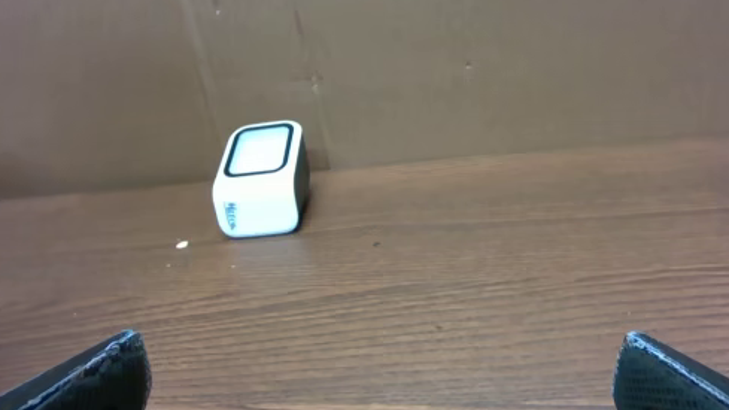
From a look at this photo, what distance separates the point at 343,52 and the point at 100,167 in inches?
16.23

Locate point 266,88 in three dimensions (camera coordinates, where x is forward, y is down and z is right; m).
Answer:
(0.625, -0.151, -0.127)

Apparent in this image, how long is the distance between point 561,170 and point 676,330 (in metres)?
0.261

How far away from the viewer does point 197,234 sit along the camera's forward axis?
1.830ft

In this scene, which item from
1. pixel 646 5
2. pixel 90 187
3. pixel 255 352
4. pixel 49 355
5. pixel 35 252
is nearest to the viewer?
pixel 255 352

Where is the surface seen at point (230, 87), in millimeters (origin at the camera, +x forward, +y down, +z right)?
(631, -155, -175)

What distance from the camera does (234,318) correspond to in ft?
1.360

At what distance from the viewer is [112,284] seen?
49.7cm

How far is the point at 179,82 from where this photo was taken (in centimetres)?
63.9

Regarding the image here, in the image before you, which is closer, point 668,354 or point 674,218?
point 668,354

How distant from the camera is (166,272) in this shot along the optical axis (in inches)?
19.68

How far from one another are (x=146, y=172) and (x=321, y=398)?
517mm

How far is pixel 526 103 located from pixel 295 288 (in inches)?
14.08

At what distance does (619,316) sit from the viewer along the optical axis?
341mm

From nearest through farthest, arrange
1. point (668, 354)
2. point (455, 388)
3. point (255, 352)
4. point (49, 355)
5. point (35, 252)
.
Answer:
point (668, 354) < point (455, 388) < point (255, 352) < point (49, 355) < point (35, 252)

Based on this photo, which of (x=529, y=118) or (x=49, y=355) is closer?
(x=49, y=355)

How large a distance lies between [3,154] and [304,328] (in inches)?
25.07

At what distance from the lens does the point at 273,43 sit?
59.5cm

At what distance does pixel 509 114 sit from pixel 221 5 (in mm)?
378

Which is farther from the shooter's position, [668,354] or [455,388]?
[455,388]

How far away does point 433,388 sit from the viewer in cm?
31.6

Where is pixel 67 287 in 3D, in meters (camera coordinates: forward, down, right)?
(0.506, 0.084, -0.304)

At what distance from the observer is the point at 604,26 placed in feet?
1.726
